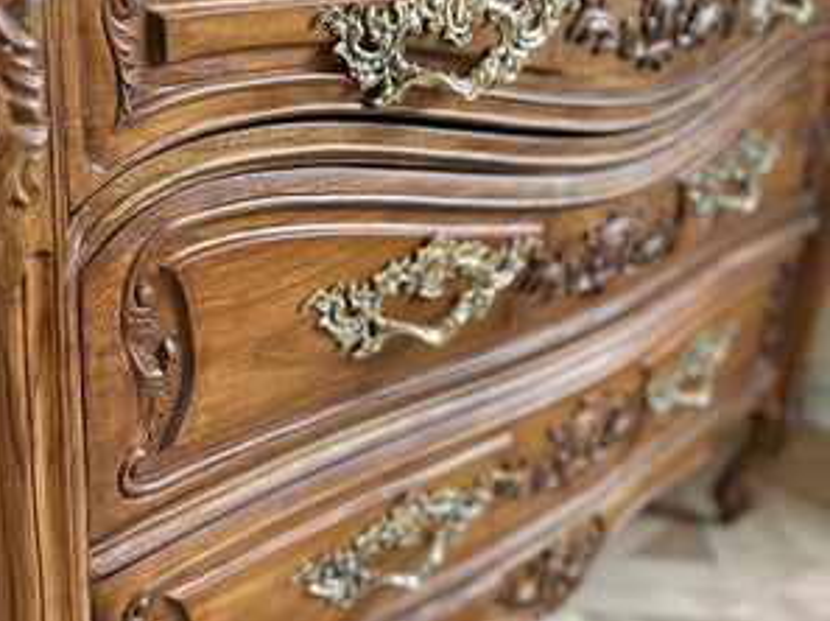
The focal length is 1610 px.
quick check: the ornate rococo hardware near (448, 23) or the drawer front near (423, 521) closer to cam?
ornate rococo hardware

How long do you think the carved foot near (755, 457) is? In meters, please. Roughly is fine. Leave out the unit.
0.2

Not the pixel distance, the real one: how far is the carved foot near (755, 457) from the drawer front near (423, 521)? In meters, please. Roughly is fine. Leave out the unit.
0.9

